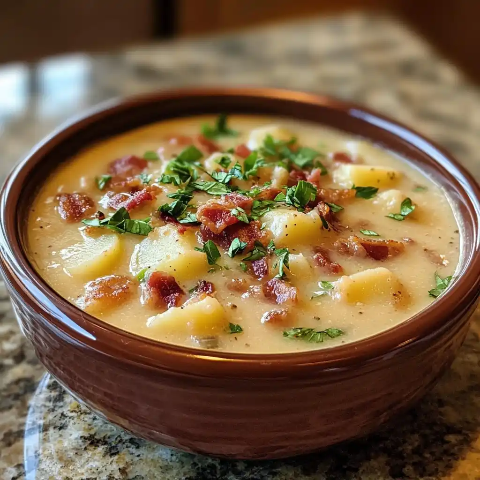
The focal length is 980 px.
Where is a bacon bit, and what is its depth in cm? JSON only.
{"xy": [236, 232], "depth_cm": 31.5}
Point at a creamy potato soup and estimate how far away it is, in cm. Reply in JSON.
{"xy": [243, 236], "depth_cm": 31.4}
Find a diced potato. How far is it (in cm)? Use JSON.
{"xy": [192, 318], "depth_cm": 28.3}
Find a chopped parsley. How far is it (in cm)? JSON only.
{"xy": [121, 223], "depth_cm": 32.0}
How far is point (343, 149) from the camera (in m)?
0.384
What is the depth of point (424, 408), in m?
0.312
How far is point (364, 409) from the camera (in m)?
0.276
